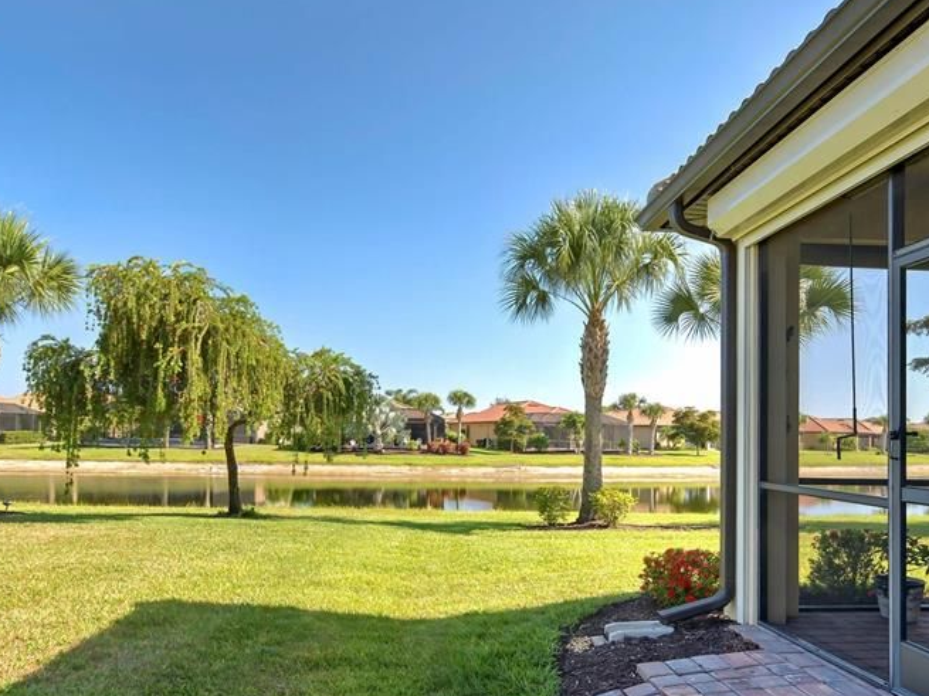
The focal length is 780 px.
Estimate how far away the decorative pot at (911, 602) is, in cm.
359.8
